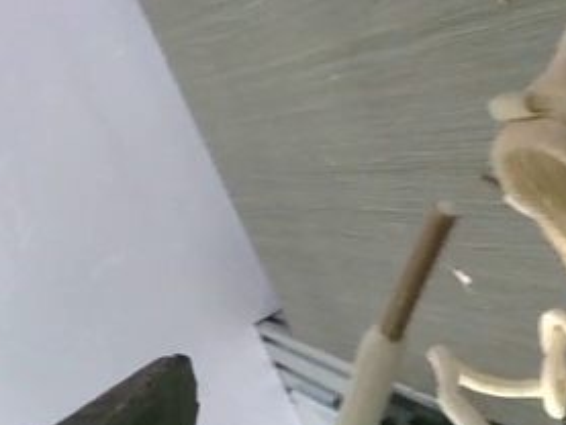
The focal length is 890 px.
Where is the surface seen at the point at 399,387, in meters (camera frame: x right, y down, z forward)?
(0.082, 0.122, 0.606)

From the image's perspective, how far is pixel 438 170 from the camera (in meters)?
0.428

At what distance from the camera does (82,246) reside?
2.543 feet

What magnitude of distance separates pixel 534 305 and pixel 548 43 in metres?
0.141

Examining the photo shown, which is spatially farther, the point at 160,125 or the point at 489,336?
the point at 160,125

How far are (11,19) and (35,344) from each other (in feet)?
0.867

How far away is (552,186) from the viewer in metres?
0.231

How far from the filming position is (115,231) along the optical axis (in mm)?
785

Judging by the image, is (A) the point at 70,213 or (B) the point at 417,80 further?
(A) the point at 70,213

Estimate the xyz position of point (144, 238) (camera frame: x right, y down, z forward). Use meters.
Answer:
(-0.118, 0.023, 0.795)

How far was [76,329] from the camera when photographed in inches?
30.66

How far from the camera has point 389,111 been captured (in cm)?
44.5

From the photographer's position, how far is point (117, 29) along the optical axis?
0.770 meters

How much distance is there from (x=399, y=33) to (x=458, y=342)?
18.7cm

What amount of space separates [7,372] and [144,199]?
0.602 ft

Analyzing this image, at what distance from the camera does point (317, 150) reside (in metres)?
0.542

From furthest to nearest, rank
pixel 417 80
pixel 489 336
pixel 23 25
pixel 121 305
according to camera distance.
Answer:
1. pixel 121 305
2. pixel 23 25
3. pixel 489 336
4. pixel 417 80

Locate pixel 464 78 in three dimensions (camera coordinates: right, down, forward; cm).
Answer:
(7.8, -5.7, 37.5)

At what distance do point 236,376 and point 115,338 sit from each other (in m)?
0.122

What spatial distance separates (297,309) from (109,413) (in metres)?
0.618

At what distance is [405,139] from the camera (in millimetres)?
442

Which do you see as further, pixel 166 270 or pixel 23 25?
pixel 166 270

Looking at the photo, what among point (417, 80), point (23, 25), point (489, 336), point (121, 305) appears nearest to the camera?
point (417, 80)
